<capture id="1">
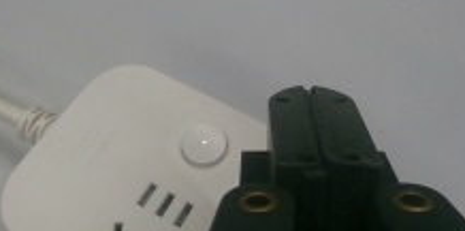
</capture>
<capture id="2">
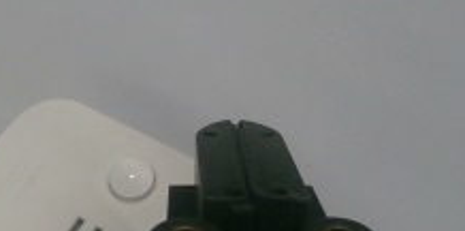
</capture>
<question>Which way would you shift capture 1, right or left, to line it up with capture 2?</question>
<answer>left</answer>
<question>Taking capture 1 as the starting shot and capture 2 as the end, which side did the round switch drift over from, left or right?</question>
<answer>right</answer>
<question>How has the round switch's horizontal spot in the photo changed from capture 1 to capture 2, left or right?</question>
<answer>left</answer>
